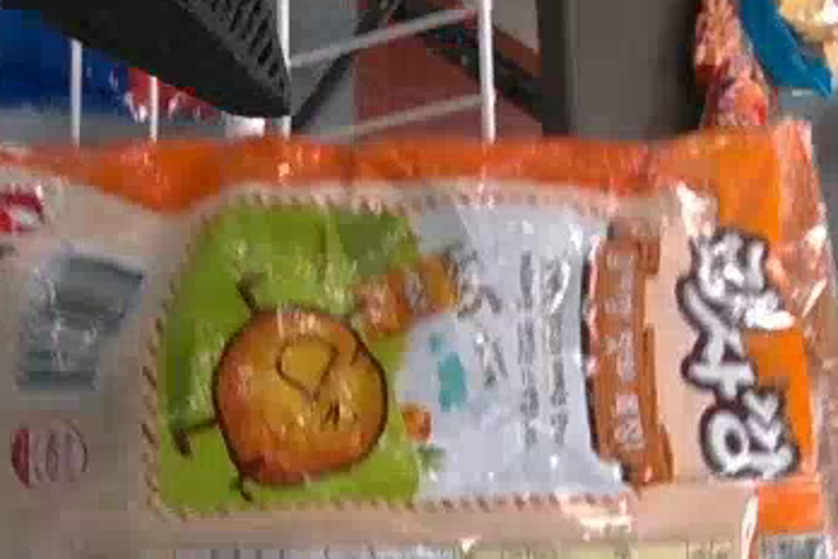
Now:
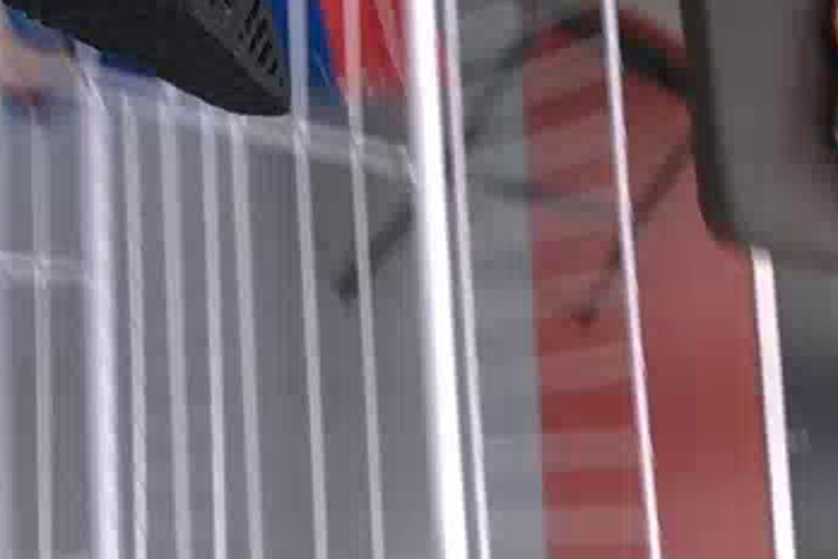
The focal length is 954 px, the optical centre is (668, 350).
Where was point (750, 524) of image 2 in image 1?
hidden
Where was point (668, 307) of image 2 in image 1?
hidden
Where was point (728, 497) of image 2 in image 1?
hidden
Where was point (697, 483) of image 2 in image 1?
hidden
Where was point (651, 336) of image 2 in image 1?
hidden
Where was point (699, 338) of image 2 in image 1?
hidden
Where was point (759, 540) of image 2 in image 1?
out of view
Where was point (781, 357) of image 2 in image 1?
hidden
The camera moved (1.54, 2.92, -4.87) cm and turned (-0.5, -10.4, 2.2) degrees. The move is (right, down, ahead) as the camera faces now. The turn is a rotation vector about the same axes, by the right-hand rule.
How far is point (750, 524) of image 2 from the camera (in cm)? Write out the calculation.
Same point in image 1: hidden, so can't triangulate
Estimated depth ≈ 243.7 cm
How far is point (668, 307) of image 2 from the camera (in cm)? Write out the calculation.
Same point in image 1: hidden, so can't triangulate
Estimated depth ≈ 227.4 cm
